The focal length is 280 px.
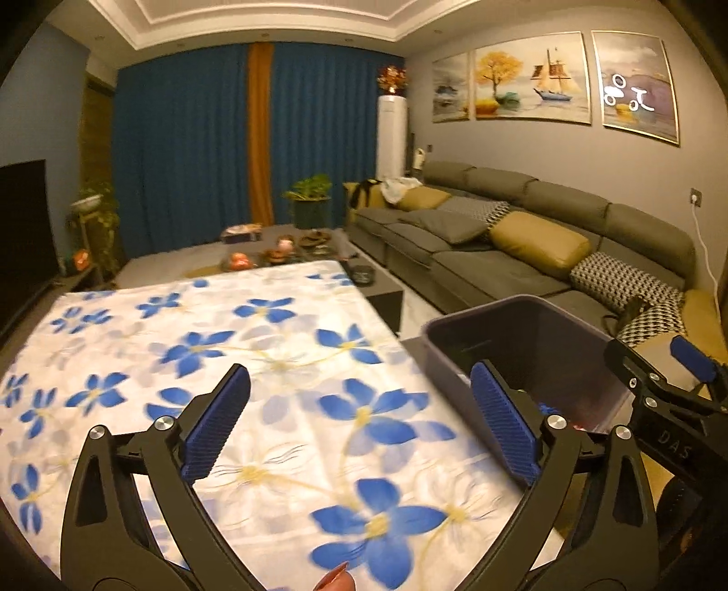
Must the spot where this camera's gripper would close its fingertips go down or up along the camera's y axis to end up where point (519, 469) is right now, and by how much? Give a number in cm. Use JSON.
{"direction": "down", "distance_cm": 2.0}

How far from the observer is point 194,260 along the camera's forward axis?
7.845 ft

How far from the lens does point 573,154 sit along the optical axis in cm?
132.7

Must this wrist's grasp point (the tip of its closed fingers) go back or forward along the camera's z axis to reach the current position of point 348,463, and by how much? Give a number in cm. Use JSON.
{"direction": "forward", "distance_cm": 7.3}

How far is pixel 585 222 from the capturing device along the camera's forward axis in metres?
1.24

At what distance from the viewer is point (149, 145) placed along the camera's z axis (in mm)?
2069

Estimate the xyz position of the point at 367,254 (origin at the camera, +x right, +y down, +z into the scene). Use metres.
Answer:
(0.059, -0.314, 2.463)

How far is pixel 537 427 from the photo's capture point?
6.4 cm

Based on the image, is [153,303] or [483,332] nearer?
[483,332]

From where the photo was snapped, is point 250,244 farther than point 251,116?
No

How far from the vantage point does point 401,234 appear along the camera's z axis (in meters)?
1.83

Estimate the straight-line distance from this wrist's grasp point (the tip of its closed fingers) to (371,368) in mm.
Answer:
195

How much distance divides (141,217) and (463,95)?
145.35 inches

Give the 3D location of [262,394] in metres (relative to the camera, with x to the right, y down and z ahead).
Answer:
(-0.106, 0.113, 0.270)

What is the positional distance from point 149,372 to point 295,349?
0.21 m

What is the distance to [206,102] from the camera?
7.080 feet

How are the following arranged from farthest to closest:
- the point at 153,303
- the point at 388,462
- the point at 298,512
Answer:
the point at 153,303 → the point at 388,462 → the point at 298,512

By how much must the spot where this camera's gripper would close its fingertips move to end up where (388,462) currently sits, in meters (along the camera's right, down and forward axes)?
(0.023, 0.113, 0.073)

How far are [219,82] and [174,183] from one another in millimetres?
1255

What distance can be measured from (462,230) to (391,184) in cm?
118.2

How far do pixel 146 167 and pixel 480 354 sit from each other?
3436mm

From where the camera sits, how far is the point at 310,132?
2811 millimetres

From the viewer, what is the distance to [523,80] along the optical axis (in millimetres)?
1444

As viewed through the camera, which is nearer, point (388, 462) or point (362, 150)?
point (388, 462)

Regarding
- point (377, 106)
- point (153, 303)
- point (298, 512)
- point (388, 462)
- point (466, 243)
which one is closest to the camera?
point (298, 512)

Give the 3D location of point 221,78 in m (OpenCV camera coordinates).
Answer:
(-1.535, -2.329, 2.098)

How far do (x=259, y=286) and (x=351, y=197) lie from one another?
2.32 metres
